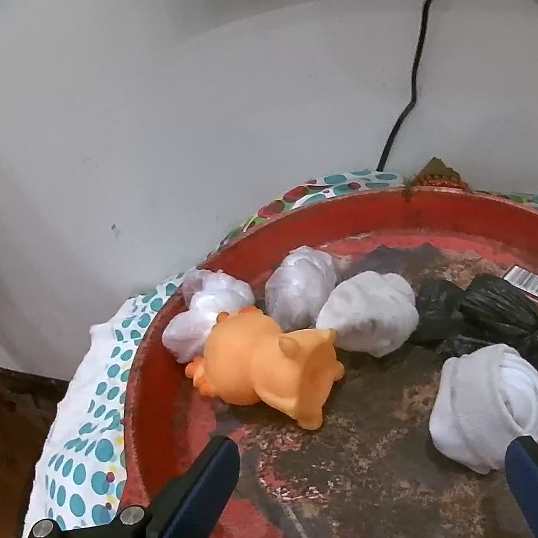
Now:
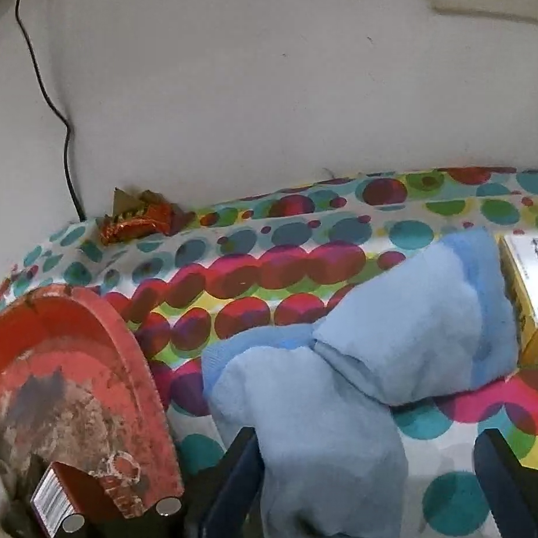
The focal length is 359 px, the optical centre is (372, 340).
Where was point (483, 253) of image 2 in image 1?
out of view
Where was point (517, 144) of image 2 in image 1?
out of view
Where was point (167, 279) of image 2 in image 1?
hidden
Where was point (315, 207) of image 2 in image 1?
out of view
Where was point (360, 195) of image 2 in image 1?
out of view
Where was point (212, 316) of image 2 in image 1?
out of view
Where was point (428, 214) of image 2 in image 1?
out of view
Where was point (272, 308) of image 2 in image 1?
out of view
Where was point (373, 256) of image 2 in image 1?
out of view
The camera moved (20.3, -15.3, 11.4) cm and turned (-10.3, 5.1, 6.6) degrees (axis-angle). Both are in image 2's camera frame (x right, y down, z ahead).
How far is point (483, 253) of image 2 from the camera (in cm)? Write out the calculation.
In image 1: out of view, so can't triangulate
Depth ~ 12.1 cm
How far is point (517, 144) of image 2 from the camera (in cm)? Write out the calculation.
In image 1: out of view, so can't triangulate
Depth ~ 20.3 cm
